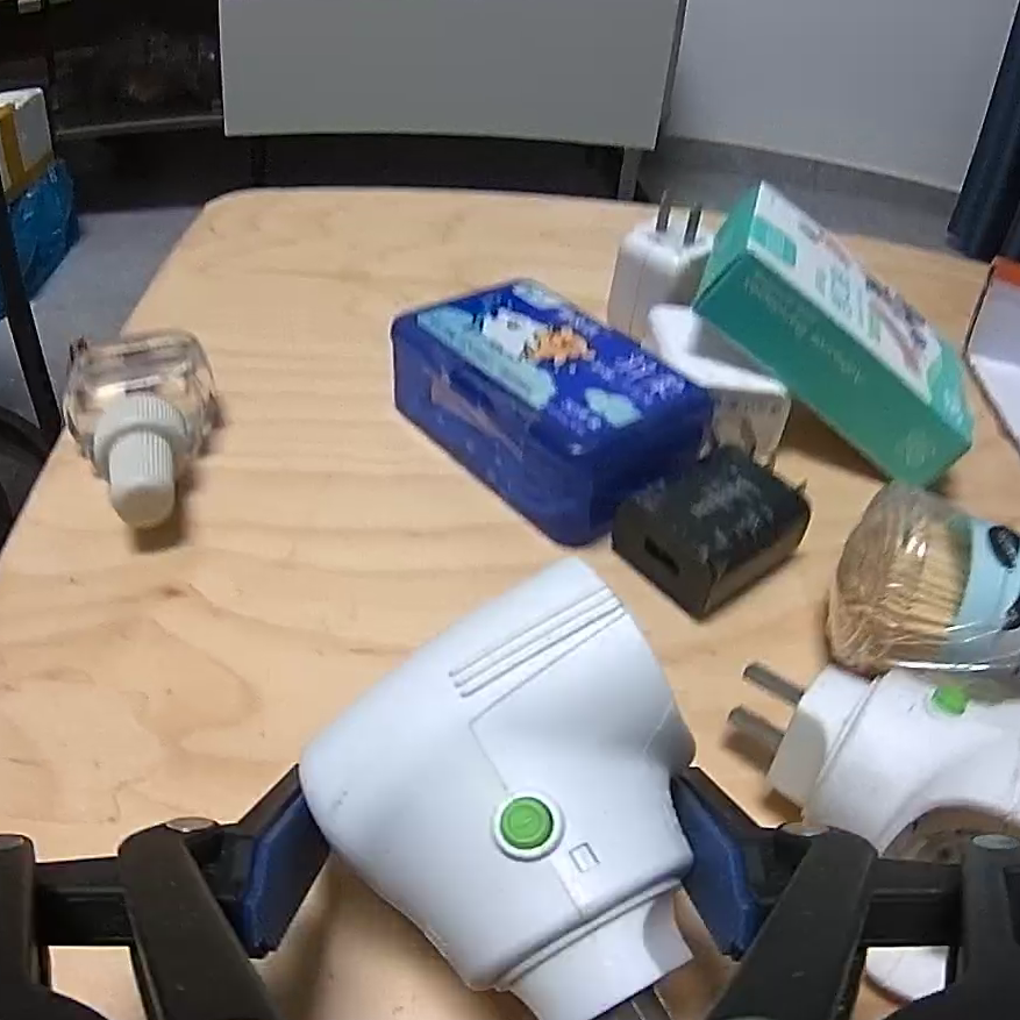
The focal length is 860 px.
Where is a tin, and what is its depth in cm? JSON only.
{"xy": [539, 411], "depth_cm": 19.9}
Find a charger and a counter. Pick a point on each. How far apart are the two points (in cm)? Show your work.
Charger: at (711, 527), depth ≈ 19.0 cm
Counter: at (271, 607), depth ≈ 18.6 cm
Gap in the image plane ≈ 10.1 cm
Depth gap = 19.0 - 18.6 = 0.4 cm
Distance = sqrt(gap in the image plane^2 + depth gap^2) = sqrt(10.1^2 + 0.4^2) = 10.1 cm
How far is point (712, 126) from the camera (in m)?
1.245
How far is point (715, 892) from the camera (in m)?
0.108
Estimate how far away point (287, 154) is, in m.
1.174
